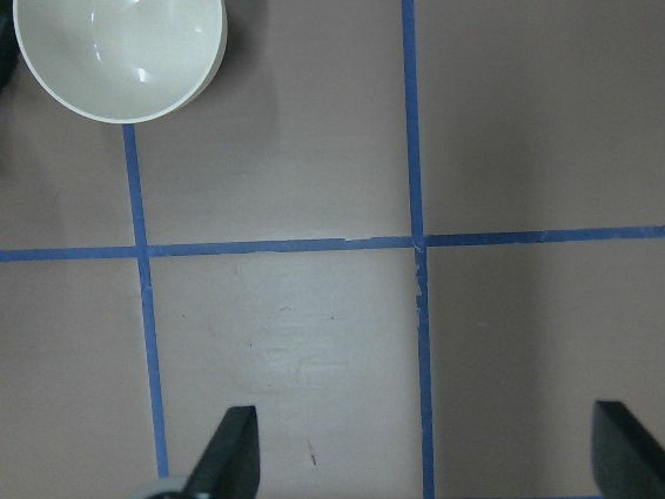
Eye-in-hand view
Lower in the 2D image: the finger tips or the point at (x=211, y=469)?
the point at (x=211, y=469)

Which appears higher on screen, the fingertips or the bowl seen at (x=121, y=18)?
the bowl seen at (x=121, y=18)

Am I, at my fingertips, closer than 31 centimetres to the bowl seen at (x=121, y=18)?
no

